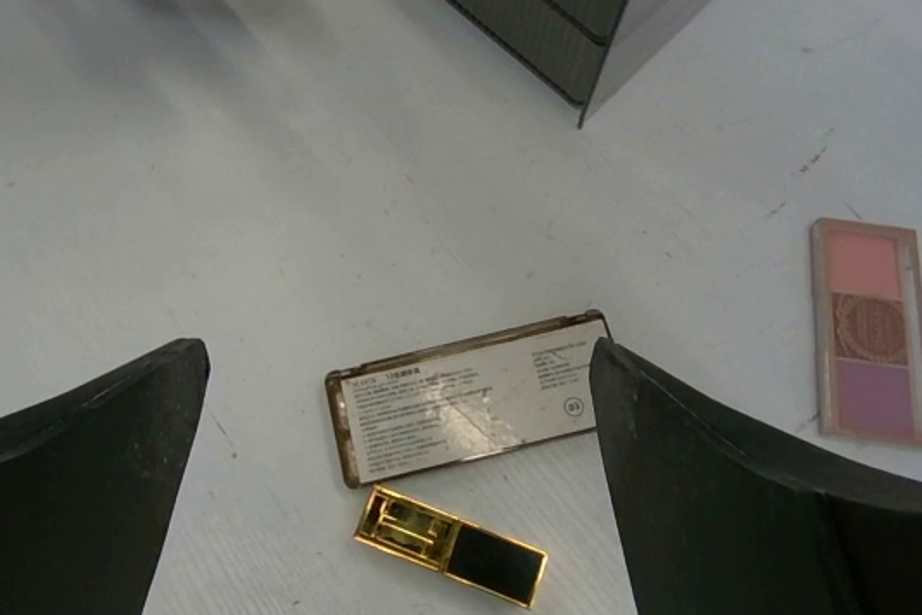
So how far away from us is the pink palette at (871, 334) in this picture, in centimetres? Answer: I'd estimate 30.6cm.
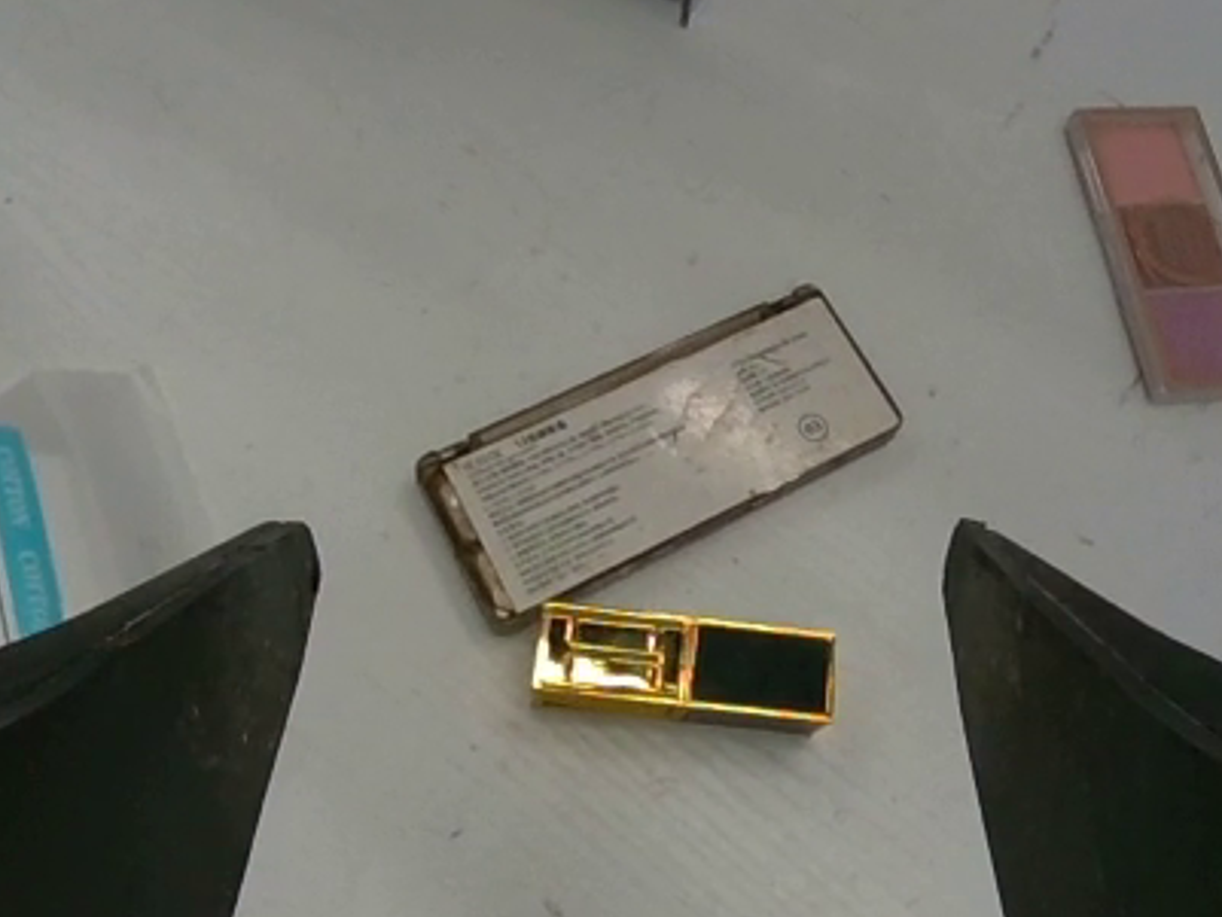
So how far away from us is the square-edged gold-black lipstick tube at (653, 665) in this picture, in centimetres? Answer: I'd estimate 29.1cm.
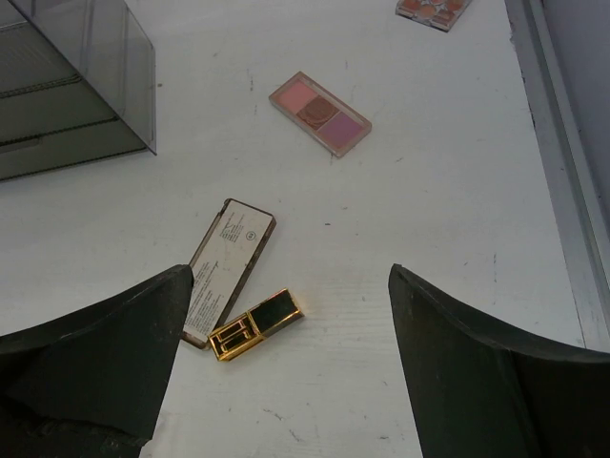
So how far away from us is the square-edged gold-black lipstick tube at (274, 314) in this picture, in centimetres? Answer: I'd estimate 29.0cm.
